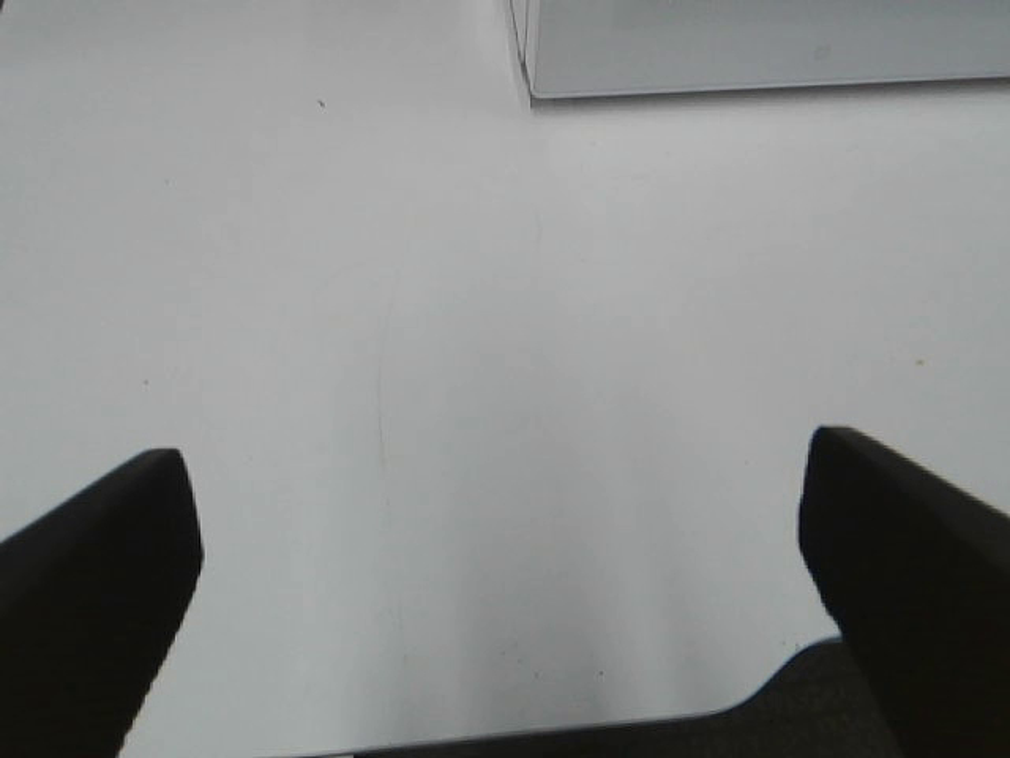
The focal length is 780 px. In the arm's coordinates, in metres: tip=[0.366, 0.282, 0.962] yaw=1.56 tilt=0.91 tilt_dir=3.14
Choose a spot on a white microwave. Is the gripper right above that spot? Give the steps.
White microwave: pixel (584, 48)
Going straight down, the gripper lands at: (491, 721)
Gap right in the picture ≈ 0.052 m
Gap up in the picture ≈ 0.361 m
Picture right, in the arm's axes = (cos(yaw), sin(yaw)) = (cos(1.56), sin(1.56)) = (0.011, 1.000)
Picture up, in the arm's axes = (-sin(yaw), cos(yaw)) = (-1.000, 0.011)
Move = gap right × picture right + gap up × picture up = 0.052 × (0.011, 1.000) + 0.361 × (-1.000, 0.011) = (-0.360, 0.056) m
Target = tip + move = (0.366, 0.282) + (-0.360, 0.056) = (0.006, 0.338) m
Distance to move = √((-0.360)² + 0.056²) = 0.364 m
Lined up (within 0.02 m)? 0.364 ≥ 0.02, so no
